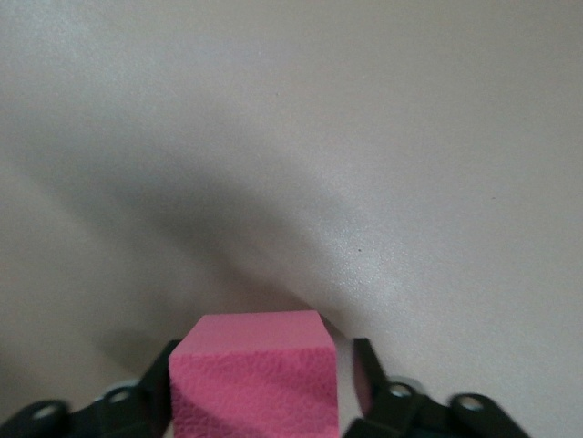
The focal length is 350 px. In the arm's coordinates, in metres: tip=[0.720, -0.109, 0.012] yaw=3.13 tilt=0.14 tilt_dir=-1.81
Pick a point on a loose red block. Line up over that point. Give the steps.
Loose red block: pixel (255, 380)
Spot straight below the gripper: (270, 349)
Offset right in the image ~ -0.004 m
Offset up in the image ~ 0.005 m, ignoring height (the point only appears below the landing spot because of the viewpoint)
Image right, in the arm's axes = (cos(yaw), sin(yaw)) = (cos(3.13), sin(3.13)) = (-1.000, 0.012)
Image up, in the arm's axes = (-sin(yaw), cos(yaw)) = (-0.012, -1.000)
Move = offset right * image right + offset up * image up = -0.004 * (-1.000, 0.012) + 0.005 * (-0.012, -1.000) = (0.004, -0.005) m
New position = tip + move = (0.720, -0.109) + (0.004, -0.005) = (0.724, -0.114) m
Length of the move = sqrt(0.004**2 + (-0.005)**2) = 0.006 m
Lined up before moving (within 0.02 m)? 0.006 < 0.02, so yes
